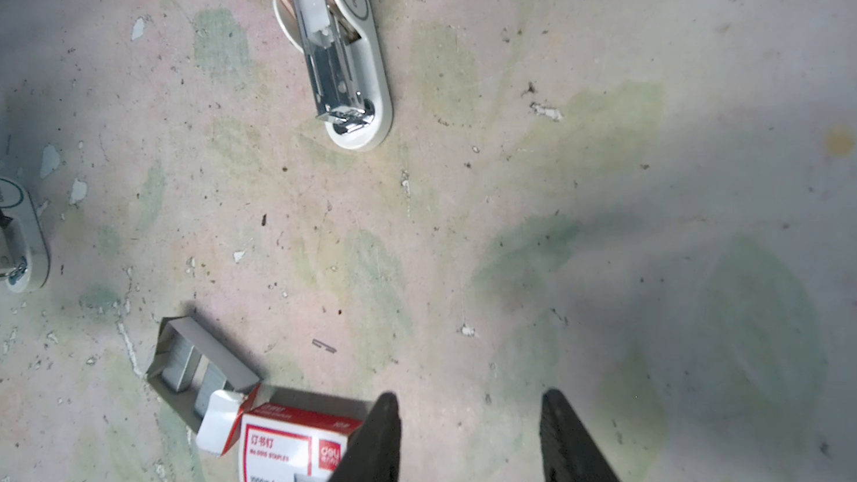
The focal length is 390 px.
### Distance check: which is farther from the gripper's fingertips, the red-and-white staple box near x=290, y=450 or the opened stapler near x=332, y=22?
The opened stapler

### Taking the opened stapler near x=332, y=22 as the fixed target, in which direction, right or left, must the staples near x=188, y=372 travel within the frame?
Right

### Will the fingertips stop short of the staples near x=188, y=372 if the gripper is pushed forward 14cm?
No

